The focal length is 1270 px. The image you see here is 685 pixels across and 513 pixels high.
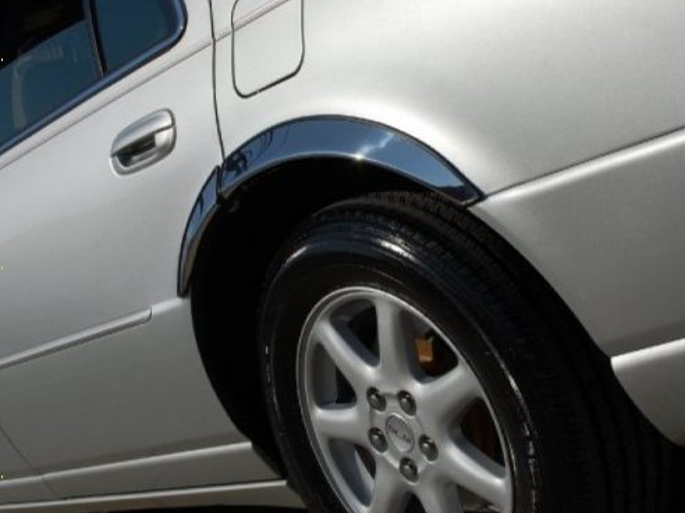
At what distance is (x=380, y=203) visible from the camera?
2.16 m

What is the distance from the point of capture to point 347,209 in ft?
7.28

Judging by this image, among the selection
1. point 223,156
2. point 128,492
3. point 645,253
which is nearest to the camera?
point 645,253

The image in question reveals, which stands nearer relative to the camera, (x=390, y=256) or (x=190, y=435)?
(x=390, y=256)

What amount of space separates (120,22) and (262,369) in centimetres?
88

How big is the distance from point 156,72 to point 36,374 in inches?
33.0

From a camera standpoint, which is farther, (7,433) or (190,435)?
(7,433)

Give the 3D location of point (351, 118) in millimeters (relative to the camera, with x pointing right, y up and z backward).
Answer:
(15, 233, -2147)

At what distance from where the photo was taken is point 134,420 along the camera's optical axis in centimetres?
277

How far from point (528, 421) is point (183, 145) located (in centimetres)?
88

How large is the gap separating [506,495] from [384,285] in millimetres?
402

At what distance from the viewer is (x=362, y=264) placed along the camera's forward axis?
7.14ft

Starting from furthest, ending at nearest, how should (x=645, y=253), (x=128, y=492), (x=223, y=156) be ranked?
(x=128, y=492)
(x=223, y=156)
(x=645, y=253)

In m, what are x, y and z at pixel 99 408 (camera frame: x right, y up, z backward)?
(-0.55, -0.34, -2.85)

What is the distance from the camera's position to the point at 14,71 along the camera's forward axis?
3.27 m

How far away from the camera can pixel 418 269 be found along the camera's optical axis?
2.08 meters

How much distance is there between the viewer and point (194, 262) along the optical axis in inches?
97.6

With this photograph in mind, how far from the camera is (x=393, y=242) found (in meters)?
2.12

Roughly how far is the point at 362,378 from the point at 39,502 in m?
1.43

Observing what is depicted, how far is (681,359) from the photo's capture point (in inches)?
74.2

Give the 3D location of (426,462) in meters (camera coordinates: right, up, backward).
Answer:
(0.15, -0.36, -2.26)

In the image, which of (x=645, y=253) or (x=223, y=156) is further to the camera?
(x=223, y=156)

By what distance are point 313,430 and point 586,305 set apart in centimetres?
69
